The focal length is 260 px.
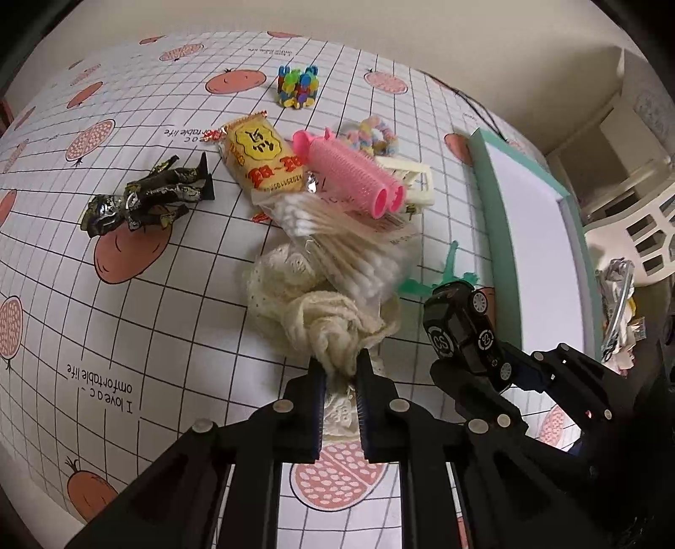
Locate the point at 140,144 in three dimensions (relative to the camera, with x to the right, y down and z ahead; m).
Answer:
(-0.181, -0.135, 0.159)

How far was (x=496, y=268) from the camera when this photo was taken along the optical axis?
0.21m

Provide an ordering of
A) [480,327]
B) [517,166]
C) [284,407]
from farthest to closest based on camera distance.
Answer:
[517,166], [480,327], [284,407]

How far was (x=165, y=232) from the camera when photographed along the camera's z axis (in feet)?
0.49

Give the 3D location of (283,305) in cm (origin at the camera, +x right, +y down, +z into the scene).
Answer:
(-2.5, 0.7, 12.2)

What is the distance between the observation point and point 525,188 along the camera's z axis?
0.894 feet

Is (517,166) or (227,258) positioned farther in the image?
(517,166)

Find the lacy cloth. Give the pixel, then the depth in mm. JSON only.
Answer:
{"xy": [320, 312], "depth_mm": 111}

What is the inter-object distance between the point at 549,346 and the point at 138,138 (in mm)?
476

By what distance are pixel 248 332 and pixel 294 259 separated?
0.05 meters

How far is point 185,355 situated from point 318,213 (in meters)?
0.11

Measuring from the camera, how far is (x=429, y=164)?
23.1cm

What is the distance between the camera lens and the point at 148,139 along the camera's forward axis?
0.533 feet

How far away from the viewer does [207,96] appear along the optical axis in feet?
0.63

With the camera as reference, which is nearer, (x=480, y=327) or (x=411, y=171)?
(x=480, y=327)

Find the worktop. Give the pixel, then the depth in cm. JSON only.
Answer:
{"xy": [126, 295], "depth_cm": 13.1}

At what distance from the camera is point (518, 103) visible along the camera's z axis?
0.34m

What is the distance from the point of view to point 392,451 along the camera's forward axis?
2.53 inches

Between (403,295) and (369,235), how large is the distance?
69 millimetres

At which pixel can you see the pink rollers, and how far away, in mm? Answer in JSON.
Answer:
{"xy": [350, 181], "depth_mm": 134}
